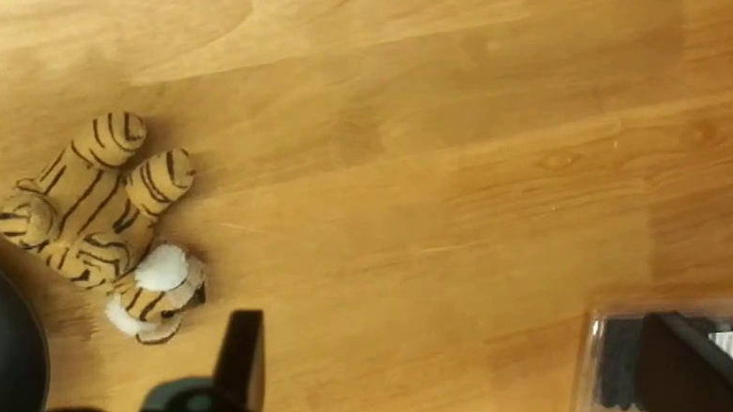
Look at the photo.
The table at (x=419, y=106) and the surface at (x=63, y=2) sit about 22.9 centimetres from each other.
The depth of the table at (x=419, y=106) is 47.7 centimetres.
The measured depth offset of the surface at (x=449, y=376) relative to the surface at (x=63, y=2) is 12.3 centimetres.
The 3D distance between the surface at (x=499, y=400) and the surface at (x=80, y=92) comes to 37.6 centimetres.
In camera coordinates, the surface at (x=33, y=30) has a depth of 40.0 centimetres.
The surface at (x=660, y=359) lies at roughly 15.2 centimetres from the camera.
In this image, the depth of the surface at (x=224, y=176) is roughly 44.6 centimetres.
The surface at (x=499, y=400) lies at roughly 54.3 centimetres from the camera.
